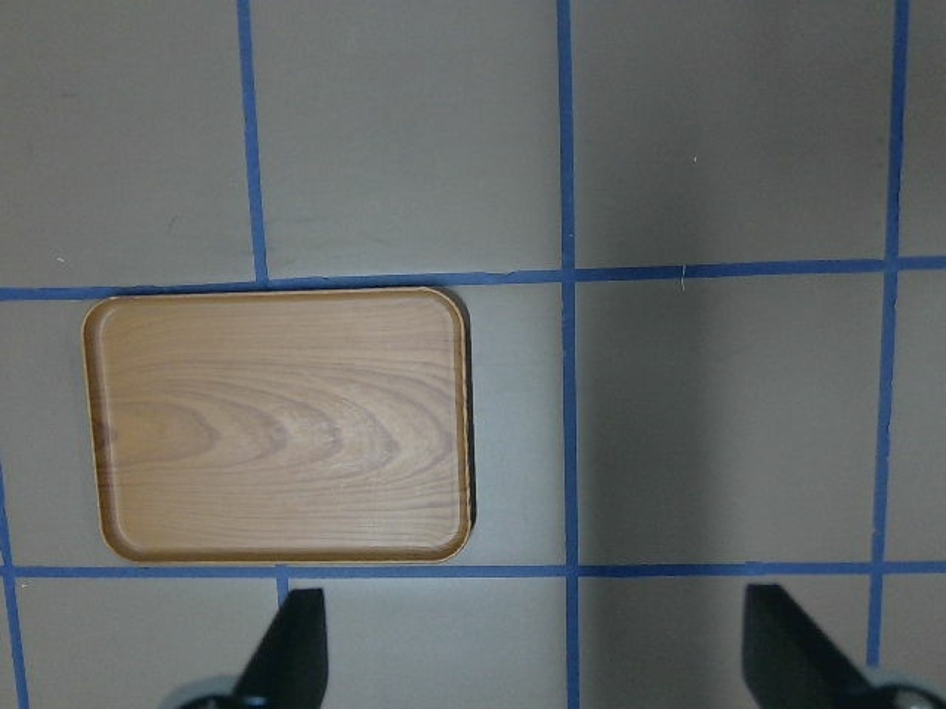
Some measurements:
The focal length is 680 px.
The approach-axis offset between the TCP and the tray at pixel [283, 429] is 0.393 m.
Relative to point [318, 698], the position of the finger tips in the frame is higher.
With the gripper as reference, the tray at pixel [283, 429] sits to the left.
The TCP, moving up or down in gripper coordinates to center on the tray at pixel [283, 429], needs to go 0.043 m down.
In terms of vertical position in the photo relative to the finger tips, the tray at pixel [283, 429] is further up.
